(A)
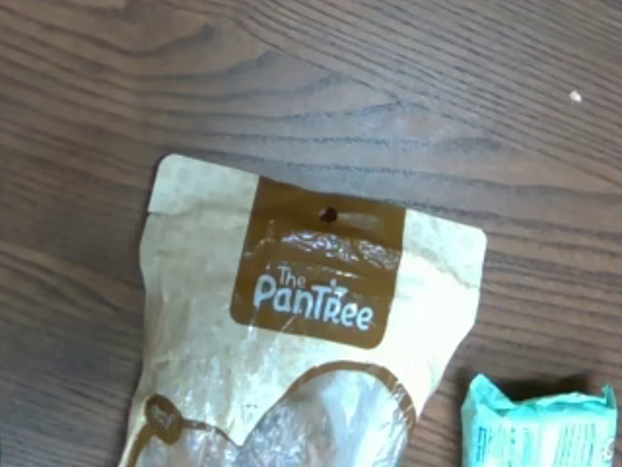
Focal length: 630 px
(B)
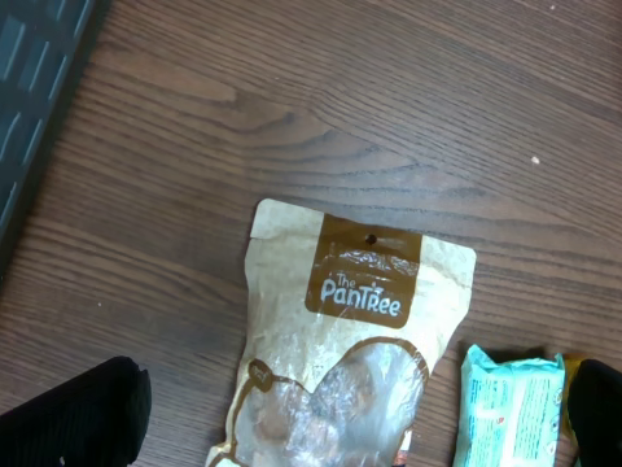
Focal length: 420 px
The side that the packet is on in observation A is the right.
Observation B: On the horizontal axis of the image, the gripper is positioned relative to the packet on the left.
